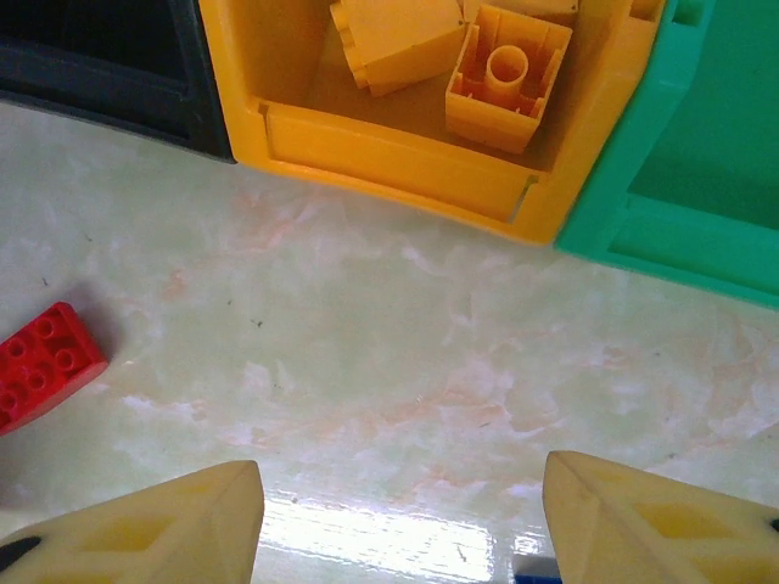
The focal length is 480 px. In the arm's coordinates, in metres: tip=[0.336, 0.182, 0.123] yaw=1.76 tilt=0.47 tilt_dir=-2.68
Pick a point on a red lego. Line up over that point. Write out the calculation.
Red lego: pixel (52, 358)
Where the gripper would land: (434, 383)
Offset right in the image ≈ -0.161 m
Offset up in the image ≈ 0.014 m
Image right, in the arm's axes = (cos(yaw), sin(yaw)) = (cos(1.76), sin(1.76)) = (-0.188, 0.982)
Image up, in the arm's axes = (-sin(yaw), cos(yaw)) = (-0.982, -0.188)
Move = offset right × image right + offset up × image up = -0.161 × (-0.188, 0.982) + 0.014 × (-0.982, -0.188) = (0.017, -0.161) m
Goal = tip + move = (0.336, 0.182) + (0.017, -0.161) = (0.353, 0.021) m
Length of the move = √(0.017² + (-0.161)²) = 0.162 m
Already lined up (within 0.02 m)? 0.162 ≥ 0.02, so no
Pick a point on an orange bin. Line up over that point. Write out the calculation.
Orange bin: pixel (298, 118)
Where the gripper would land: (434, 383)
Offset right in the image ≈ -0.040 m
Offset up in the image ≈ 0.096 m
Image right, in the arm's axes = (cos(yaw), sin(yaw)) = (cos(1.76), sin(1.76)) = (-0.188, 0.982)
Image up, in the arm's axes = (-sin(yaw), cos(yaw)) = (-0.982, -0.188)
Move = offset right × image right + offset up × image up = -0.040 × (-0.188, 0.982) + 0.096 × (-0.982, -0.188) = (-0.087, -0.057) m
Goal = tip + move = (0.336, 0.182) + (-0.087, -0.057) = (0.249, 0.125) m
Length of the move = √((-0.087)² + (-0.057)²) = 0.104 m
Already lined up (within 0.02 m)? 0.104 ≥ 0.02, so no
